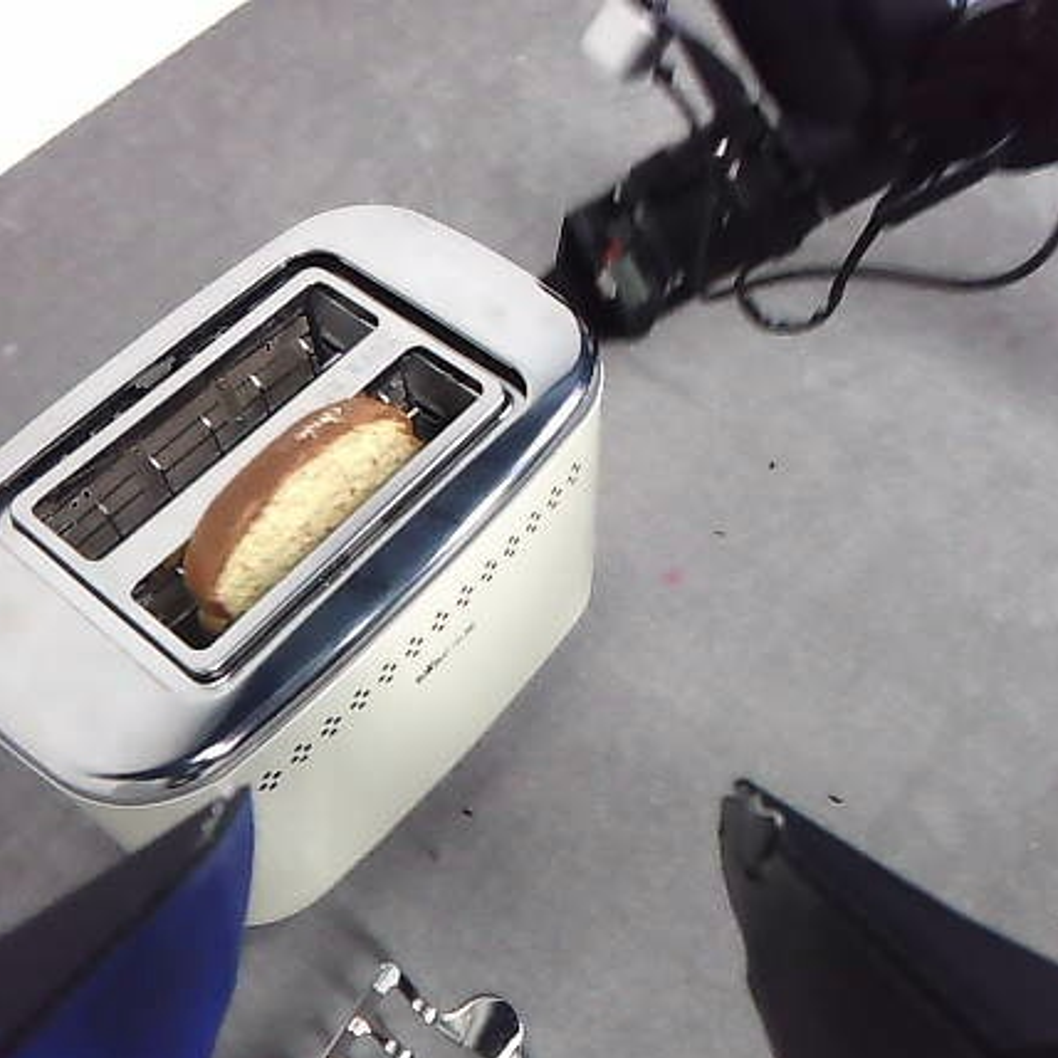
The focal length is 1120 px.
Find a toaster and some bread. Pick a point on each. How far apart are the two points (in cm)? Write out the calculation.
Toaster: pixel (364, 673), depth ≈ 37.8 cm
Bread: pixel (342, 451), depth ≈ 38.5 cm
Difference across the image ≈ 7.7 cm
Depth difference = 38.5 - 37.8 = 0.7 cm
Straight-line distance = √(difference across the image² + depth difference²) = √(7.7² + 0.7²) = 7.7 cm
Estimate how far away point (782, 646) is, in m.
0.552
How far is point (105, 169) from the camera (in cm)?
75.0
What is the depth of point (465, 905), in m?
0.496
